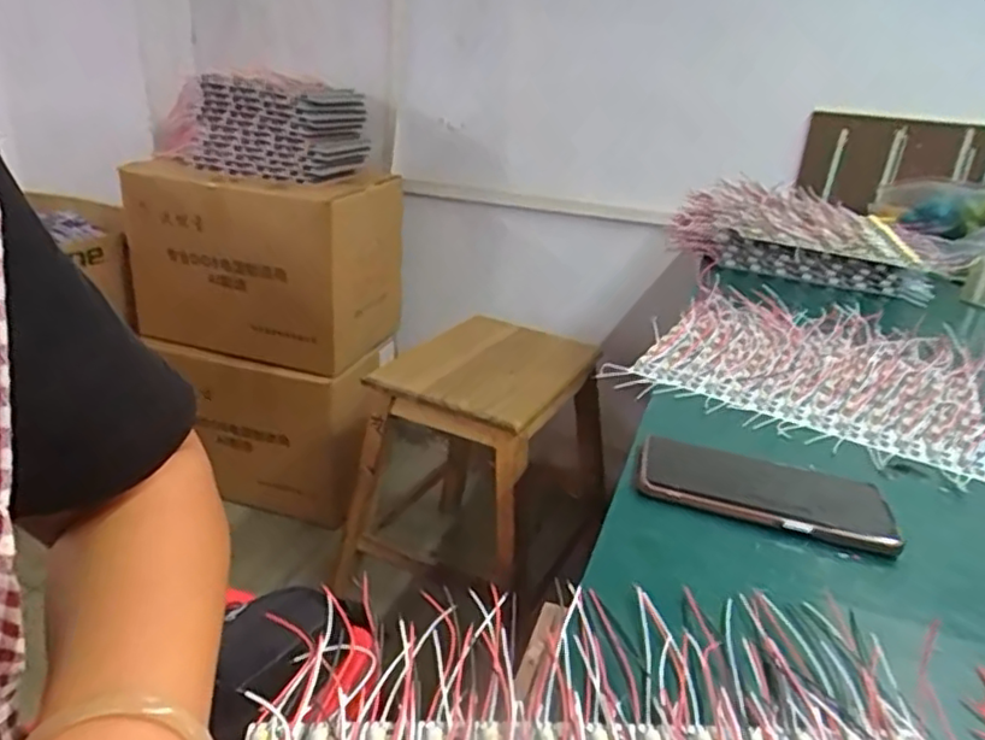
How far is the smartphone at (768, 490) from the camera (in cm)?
48.2
